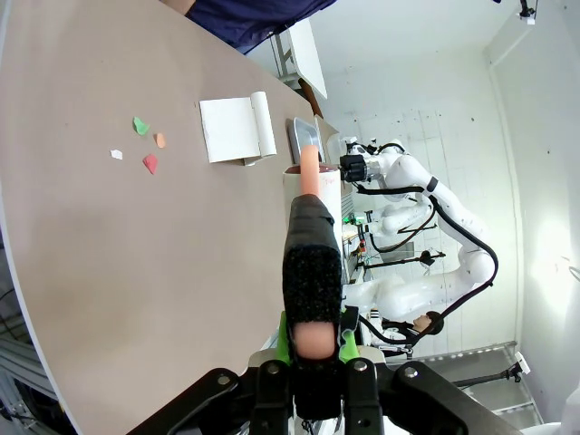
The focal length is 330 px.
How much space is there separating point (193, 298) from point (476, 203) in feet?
12.281

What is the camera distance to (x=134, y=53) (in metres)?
0.347

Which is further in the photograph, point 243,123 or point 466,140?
point 466,140

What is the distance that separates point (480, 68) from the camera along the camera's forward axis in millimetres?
3027

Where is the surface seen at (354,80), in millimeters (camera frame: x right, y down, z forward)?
(779, -1711, 3661)

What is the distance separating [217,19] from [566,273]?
3.154 m

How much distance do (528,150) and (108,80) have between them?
3556 mm

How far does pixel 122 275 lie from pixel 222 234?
0.218 m

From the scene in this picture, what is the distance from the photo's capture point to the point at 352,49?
3.194 meters

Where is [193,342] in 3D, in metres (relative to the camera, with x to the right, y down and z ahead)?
(-0.124, 0.154, 0.391)

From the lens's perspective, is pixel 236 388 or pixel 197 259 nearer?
pixel 236 388

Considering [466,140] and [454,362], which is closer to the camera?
[466,140]

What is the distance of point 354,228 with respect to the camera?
241.3 cm

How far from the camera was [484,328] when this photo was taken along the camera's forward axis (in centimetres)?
358.9

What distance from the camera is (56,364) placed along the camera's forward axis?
20.6 cm

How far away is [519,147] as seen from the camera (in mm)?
2833

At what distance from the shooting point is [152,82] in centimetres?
38.2
